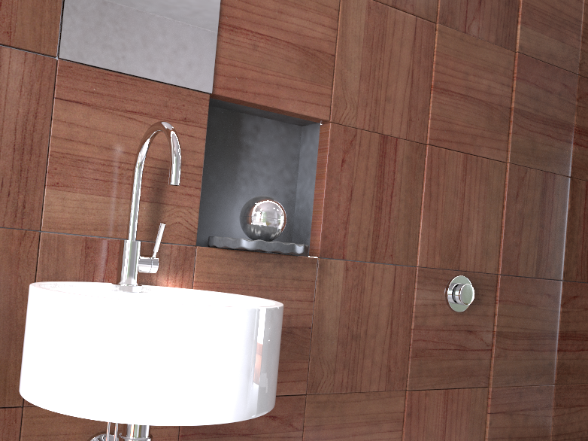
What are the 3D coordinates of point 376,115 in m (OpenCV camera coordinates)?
(0.20, -0.26, 1.65)

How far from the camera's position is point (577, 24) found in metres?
2.10

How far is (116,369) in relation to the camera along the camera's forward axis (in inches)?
35.1

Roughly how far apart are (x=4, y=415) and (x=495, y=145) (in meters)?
1.42

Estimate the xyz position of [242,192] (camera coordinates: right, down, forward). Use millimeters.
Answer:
(-122, -66, 1569)

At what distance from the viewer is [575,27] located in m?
2.09

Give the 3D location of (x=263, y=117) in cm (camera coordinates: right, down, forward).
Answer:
(-7, -25, 160)

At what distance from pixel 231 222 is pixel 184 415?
0.70 meters

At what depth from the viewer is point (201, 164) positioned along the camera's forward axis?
1.38 metres

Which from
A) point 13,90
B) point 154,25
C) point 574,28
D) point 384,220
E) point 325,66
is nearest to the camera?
point 13,90

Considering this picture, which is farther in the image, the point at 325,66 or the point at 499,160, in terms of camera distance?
the point at 499,160

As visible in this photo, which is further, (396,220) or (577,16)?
(577,16)

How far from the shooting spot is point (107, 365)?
89 cm

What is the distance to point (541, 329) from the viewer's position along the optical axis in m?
2.01

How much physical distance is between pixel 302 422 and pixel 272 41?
86 cm

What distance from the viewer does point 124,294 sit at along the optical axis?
120 cm

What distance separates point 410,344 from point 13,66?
113 centimetres

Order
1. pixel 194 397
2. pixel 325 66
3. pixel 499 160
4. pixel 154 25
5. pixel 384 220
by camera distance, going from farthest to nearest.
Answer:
pixel 499 160, pixel 384 220, pixel 325 66, pixel 154 25, pixel 194 397

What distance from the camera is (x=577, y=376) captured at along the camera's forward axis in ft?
6.55

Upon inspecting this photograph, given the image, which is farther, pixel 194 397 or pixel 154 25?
pixel 154 25

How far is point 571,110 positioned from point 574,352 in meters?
0.73

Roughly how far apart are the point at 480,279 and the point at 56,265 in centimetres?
116

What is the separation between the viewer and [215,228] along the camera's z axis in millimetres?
1527
